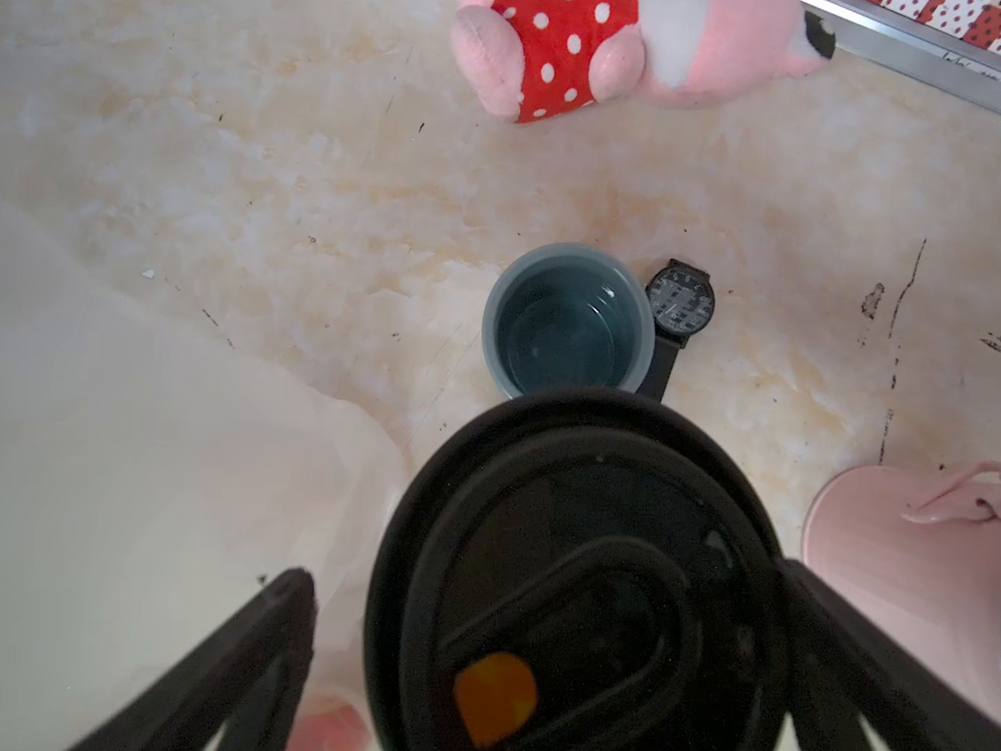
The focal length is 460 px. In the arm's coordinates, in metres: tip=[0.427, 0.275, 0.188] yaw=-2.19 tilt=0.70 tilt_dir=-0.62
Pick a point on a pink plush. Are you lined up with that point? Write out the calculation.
Pink plush: pixel (675, 25)
Going straight down, the gripper lands at: (535, 515)
Offset right in the picture ≈ 0.066 m
Offset up in the picture ≈ 0.223 m
Picture right, in the arm's axes = (cos(yaw), sin(yaw)) = (cos(-2.19), sin(-2.19)) = (-0.580, -0.814)
Picture up, in the arm's axes = (-sin(yaw), cos(yaw)) = (0.814, -0.580)
Move = offset right × picture right + offset up × picture up = 0.066 × (-0.580, -0.814) + 0.223 × (0.814, -0.580) = (0.143, -0.183) m
New position = tip + move = (0.427, 0.275) + (0.143, -0.183) = (0.570, 0.092) m
Distance to move = √(0.143² + (-0.183)²) = 0.232 m
Lined up (within 0.02 m)? 0.232 ≥ 0.02, so no
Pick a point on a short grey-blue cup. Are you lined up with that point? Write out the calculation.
Short grey-blue cup: pixel (569, 322)
Going straight down, the gripper lands at: (535, 515)
Offset right in the picture ≈ 0.018 m
Offset up in the picture ≈ 0.100 m
Picture right, in the arm's axes = (cos(yaw), sin(yaw)) = (cos(-2.19), sin(-2.19)) = (-0.580, -0.814)
Picture up, in the arm's axes = (-sin(yaw), cos(yaw)) = (0.814, -0.580)
Move = offset right × picture right + offset up × picture up = 0.018 × (-0.580, -0.814) + 0.100 × (0.814, -0.580) = (0.071, -0.073) m
New position = tip + move = (0.427, 0.275) + (0.071, -0.073) = (0.498, 0.202) m
Distance to move = √(0.071² + (-0.073)²) = 0.102 m
Lined up (within 0.02 m)? 0.102 ≥ 0.02, so no
